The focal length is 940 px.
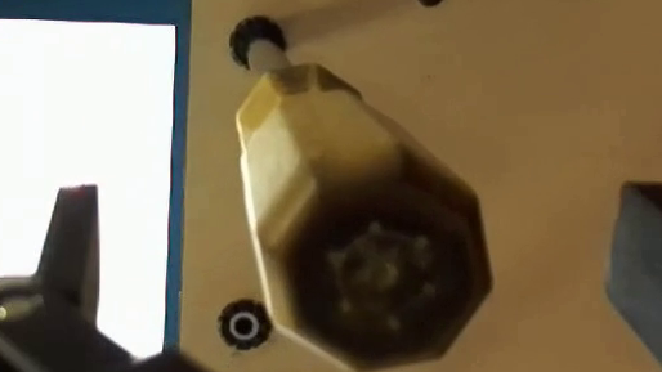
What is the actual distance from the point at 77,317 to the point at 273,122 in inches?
3.35

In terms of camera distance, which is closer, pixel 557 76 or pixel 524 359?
pixel 557 76

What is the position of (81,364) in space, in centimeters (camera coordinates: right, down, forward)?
(-2.7, 1.9, 10.0)

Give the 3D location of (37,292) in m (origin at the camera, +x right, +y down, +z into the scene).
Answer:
(-0.037, 0.014, 0.116)

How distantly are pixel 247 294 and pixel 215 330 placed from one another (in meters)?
0.027

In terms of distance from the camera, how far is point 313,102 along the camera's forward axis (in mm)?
198

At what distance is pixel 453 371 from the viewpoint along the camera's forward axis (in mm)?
534

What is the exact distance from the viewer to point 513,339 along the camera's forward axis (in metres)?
0.534

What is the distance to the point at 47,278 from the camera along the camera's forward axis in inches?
4.81

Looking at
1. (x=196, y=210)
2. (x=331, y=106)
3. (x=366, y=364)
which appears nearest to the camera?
(x=366, y=364)

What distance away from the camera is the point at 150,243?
415.7cm

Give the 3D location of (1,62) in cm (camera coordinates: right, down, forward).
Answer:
(-143.5, -53.6, 395.1)

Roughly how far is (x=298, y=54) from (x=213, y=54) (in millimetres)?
43

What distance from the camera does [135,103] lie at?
4019 mm

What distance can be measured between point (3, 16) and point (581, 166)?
3.797 metres

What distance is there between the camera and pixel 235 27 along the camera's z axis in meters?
0.475

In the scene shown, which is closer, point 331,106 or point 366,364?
point 366,364

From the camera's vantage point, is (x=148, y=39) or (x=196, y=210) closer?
(x=196, y=210)

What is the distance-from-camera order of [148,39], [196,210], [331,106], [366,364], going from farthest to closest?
[148,39]
[196,210]
[331,106]
[366,364]

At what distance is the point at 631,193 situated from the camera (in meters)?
0.167

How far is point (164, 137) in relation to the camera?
405.8 centimetres

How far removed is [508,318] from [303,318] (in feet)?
1.314

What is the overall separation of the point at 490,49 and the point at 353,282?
368 millimetres
